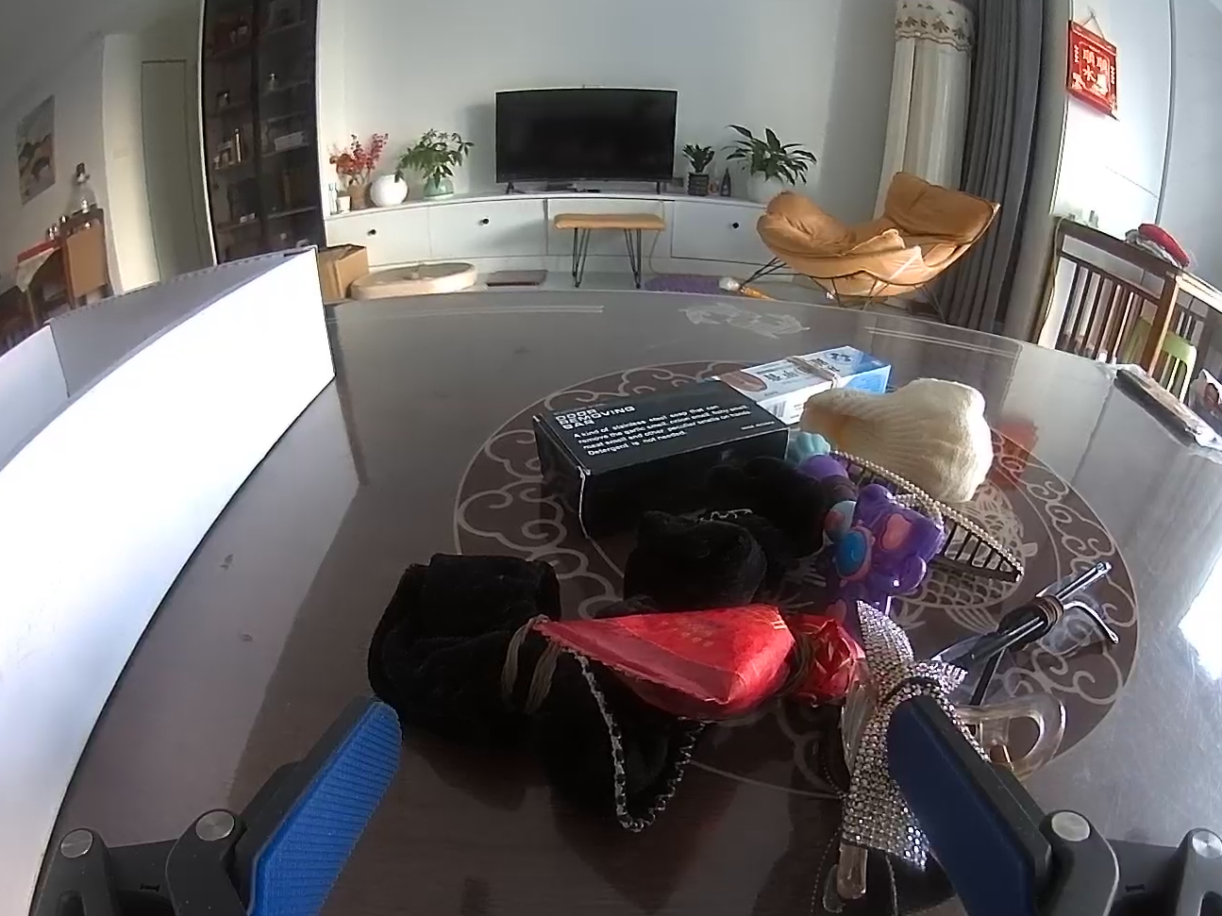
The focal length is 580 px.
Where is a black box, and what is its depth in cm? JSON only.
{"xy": [625, 457], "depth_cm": 20.5}
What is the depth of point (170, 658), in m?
0.15
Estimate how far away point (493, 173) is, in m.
2.44
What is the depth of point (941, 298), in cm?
245.1
